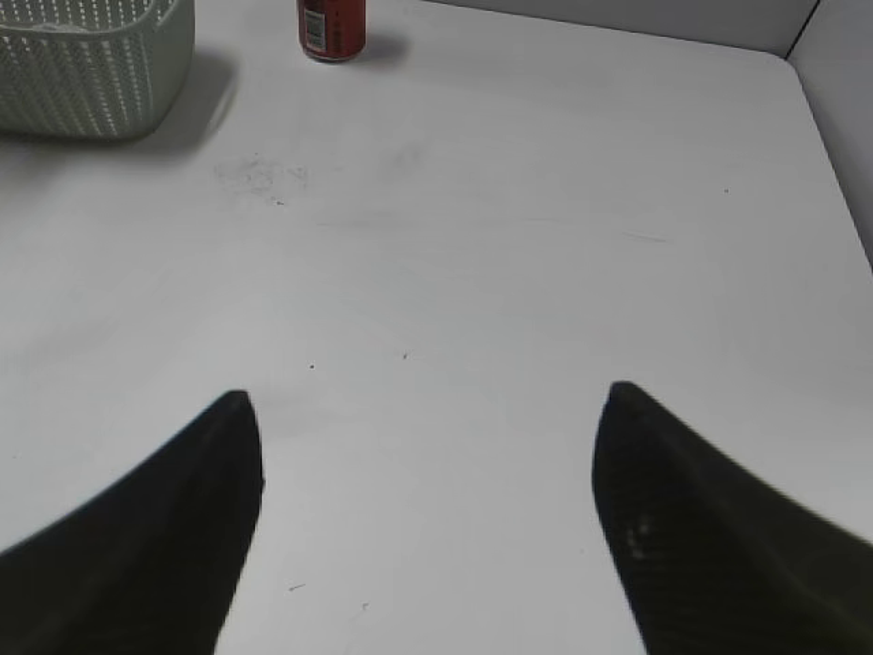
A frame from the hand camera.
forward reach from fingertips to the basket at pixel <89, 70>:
13 inches
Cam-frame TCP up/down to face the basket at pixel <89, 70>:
up
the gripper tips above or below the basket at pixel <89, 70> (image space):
below
